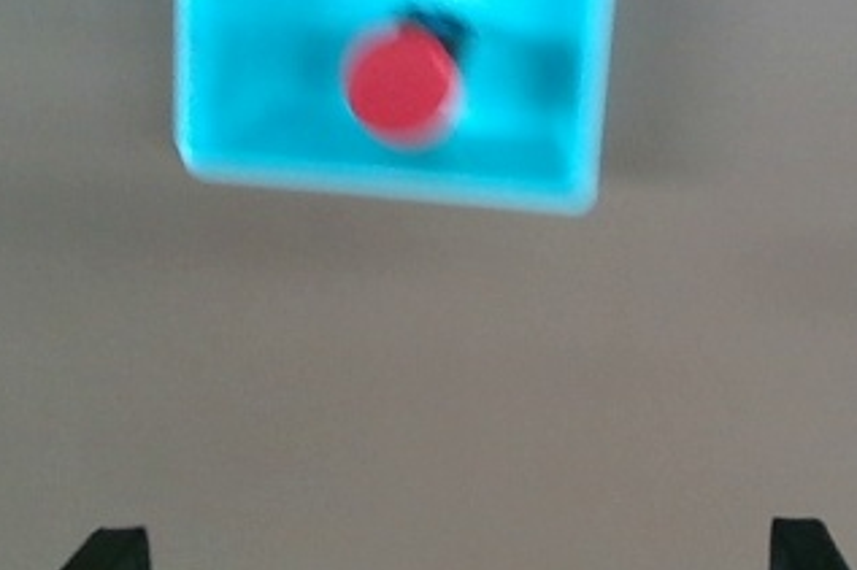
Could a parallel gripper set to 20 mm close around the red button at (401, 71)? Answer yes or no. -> no
